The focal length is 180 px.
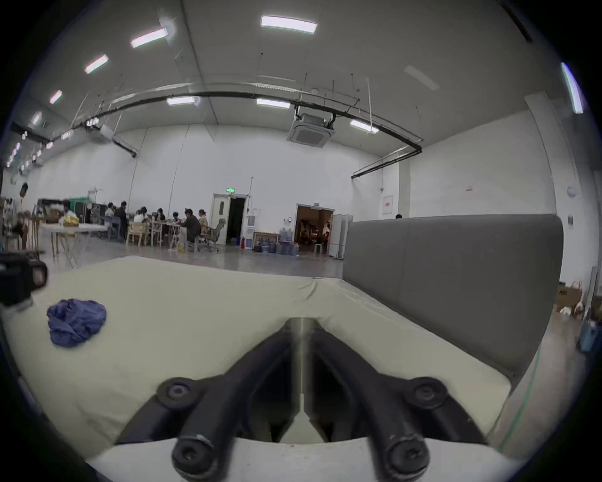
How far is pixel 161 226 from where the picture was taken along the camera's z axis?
13.599 ft

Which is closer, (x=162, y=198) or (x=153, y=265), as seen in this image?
(x=153, y=265)

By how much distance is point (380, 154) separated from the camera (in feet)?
25.52

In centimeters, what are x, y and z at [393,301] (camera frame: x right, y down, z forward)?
(50.1, 32.4, 84.3)

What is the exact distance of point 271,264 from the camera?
4630 millimetres

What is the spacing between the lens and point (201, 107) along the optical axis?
423.5 cm

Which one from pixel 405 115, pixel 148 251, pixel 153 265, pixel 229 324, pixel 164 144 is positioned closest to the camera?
pixel 229 324

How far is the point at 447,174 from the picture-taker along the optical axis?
4942 millimetres

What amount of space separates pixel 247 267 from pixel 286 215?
3.77 meters

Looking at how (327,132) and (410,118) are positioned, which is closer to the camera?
(327,132)

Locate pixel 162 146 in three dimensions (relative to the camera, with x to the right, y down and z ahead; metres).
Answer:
(-6.247, -4.264, 5.697)

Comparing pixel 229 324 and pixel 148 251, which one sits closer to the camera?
pixel 229 324

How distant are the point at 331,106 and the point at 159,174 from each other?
740.6cm

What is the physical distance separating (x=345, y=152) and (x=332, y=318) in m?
8.51

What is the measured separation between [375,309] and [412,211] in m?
7.96

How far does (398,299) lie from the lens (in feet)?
2.65

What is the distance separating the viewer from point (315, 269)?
4738 millimetres

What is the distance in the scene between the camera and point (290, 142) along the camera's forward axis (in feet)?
23.17

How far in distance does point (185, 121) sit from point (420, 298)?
30.583 feet

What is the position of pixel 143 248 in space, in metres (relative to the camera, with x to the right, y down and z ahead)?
(-4.348, 0.197, 3.649)

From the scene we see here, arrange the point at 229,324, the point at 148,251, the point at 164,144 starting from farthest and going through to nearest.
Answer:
1. the point at 164,144
2. the point at 148,251
3. the point at 229,324

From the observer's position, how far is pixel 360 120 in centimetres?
353.3

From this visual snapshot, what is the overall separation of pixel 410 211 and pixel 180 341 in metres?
8.79
